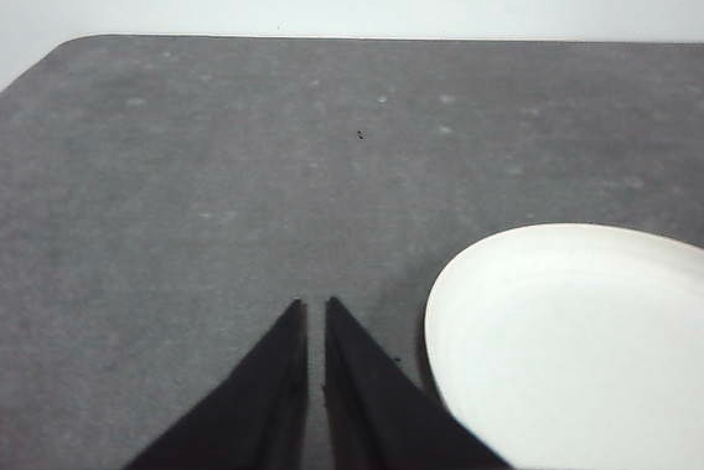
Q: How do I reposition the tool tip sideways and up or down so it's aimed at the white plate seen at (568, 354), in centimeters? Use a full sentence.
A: In the wrist camera view, aligning the jaws with the white plate seen at (568, 354) takes a move of 12.5 cm right and 11.1 cm down.
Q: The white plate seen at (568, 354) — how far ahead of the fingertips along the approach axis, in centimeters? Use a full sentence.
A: Along the gripper's pointing direction, the white plate seen at (568, 354) lies ahead of the fingertips by 13.1 cm.
